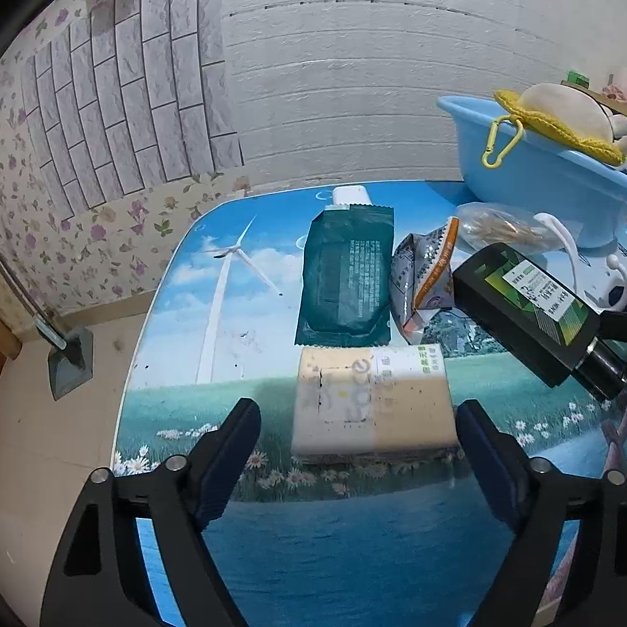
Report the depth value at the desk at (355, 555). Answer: Its depth is about 8.9 cm.
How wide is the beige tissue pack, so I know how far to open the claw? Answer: It's about 6.1 cm across.
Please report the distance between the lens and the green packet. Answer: Depth: 15.6 cm.
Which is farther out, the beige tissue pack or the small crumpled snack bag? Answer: The more distant is the small crumpled snack bag.
